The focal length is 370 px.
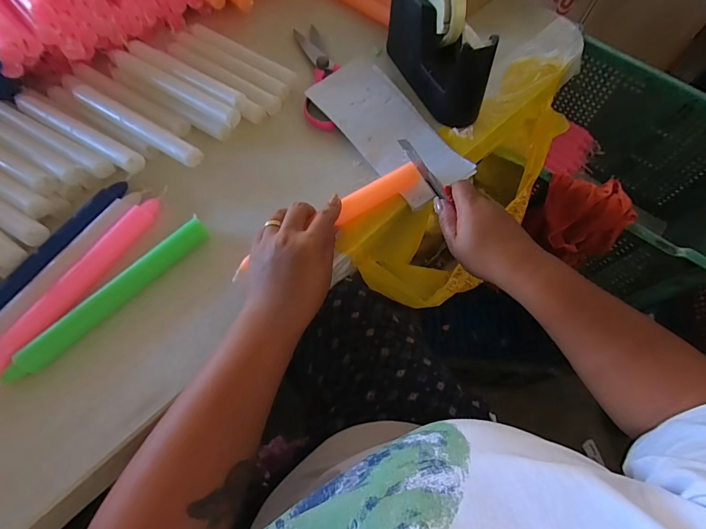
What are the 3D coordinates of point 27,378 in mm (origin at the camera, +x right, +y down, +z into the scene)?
(-285, 99, 347)

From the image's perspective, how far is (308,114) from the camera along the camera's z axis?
463 millimetres

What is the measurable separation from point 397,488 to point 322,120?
396 mm

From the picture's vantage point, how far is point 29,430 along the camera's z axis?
1.103ft

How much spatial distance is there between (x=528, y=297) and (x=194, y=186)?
36.9 cm

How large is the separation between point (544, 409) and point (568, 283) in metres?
0.718

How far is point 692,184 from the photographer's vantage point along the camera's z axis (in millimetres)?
772

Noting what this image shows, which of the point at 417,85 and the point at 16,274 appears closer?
the point at 16,274

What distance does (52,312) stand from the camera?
36.7 centimetres

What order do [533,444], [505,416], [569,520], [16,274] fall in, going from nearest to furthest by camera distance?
[569,520]
[533,444]
[16,274]
[505,416]

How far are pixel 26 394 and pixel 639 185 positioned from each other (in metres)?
1.134

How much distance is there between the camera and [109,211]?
402 mm

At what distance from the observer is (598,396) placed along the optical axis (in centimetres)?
32.4

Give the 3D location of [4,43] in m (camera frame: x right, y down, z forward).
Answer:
(-0.395, -0.252, 0.436)

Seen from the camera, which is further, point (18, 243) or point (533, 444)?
point (18, 243)

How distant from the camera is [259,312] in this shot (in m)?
0.311

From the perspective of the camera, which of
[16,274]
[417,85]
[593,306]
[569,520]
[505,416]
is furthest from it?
[505,416]

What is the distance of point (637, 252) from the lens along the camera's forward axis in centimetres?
60.6

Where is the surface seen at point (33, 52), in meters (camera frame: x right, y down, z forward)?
(-0.382, -0.256, 0.458)

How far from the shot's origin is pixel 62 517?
31.8 cm

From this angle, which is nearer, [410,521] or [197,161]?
[410,521]

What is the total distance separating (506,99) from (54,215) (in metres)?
0.554

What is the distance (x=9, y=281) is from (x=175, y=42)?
1.197 feet
